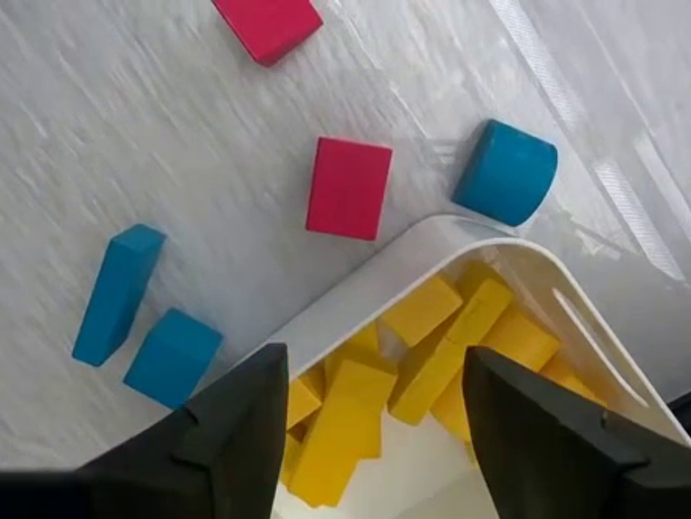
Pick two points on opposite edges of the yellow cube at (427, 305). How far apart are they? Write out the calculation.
True span ~ 2.9 cm
Edge pixels: (396, 332), (450, 286)
Apparent span = sqrt((450 - 396)**2 + (332 - 286)**2) = 71 px
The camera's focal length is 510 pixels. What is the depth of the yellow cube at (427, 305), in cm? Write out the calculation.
Distance = focal length * true span / apparent span = 510 * 2.9 / 71 = 20.8 cm
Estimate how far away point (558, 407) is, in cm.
7.6
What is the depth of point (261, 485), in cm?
8.1
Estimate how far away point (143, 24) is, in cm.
20.5
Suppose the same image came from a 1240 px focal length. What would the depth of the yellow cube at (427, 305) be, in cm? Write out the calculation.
Distance = focal length * true span / apparent span = 1240 * 2.9 / 71 = 50.6 cm
